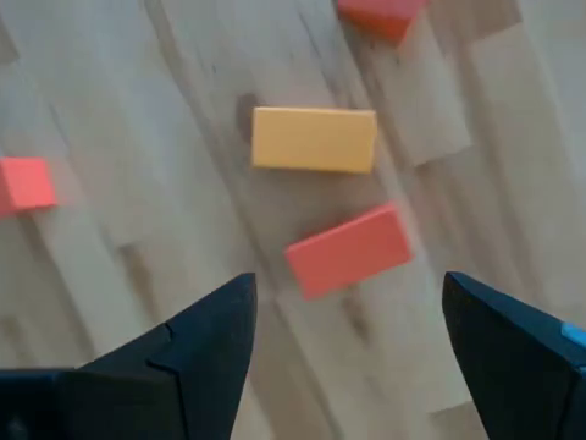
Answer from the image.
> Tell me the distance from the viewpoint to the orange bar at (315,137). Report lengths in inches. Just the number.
7.6
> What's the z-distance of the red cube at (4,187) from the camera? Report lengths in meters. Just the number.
0.213
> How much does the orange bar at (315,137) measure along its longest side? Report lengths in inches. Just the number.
2.4
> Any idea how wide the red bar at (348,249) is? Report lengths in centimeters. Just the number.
3.0
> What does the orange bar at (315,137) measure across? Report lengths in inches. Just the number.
1.2
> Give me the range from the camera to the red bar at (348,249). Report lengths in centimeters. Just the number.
19.9
